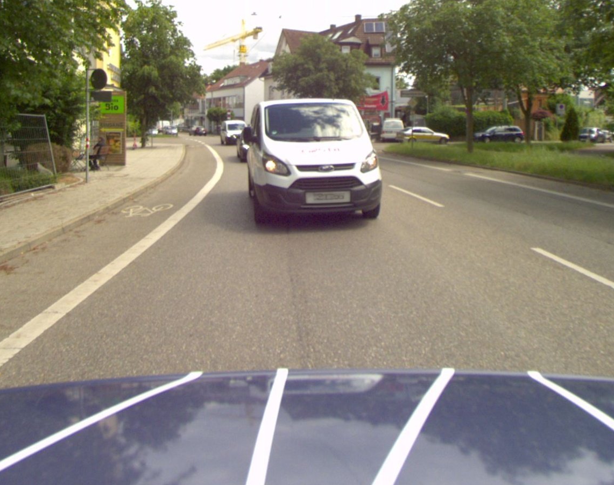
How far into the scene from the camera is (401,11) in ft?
65.2

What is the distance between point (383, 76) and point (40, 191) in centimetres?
3983

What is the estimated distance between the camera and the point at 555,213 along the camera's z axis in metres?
9.41

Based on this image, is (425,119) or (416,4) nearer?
(416,4)

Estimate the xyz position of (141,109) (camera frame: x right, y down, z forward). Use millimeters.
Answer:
(-11040, -8703, 31085)

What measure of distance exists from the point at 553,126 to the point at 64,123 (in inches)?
1676

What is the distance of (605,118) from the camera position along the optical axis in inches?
2154

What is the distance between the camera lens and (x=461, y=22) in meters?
16.7

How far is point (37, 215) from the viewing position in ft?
31.1

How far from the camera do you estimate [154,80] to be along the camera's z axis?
2969 cm

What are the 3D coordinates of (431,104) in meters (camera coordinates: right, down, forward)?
(11.08, -12.15, 42.58)

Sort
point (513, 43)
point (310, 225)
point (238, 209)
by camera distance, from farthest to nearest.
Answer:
point (513, 43), point (238, 209), point (310, 225)

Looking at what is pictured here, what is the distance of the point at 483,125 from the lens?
4036 cm

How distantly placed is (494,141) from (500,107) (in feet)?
42.3

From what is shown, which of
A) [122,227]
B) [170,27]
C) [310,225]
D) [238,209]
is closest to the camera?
[310,225]

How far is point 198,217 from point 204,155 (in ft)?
57.1

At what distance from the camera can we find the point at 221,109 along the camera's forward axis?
71.6 meters

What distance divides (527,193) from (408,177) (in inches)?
145

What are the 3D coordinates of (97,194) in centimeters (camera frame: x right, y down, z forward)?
(-525, -116, 1207)

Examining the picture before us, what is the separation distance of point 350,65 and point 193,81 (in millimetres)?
13553

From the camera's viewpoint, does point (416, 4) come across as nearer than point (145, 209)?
No

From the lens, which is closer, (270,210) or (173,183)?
(270,210)

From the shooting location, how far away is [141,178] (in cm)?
1559
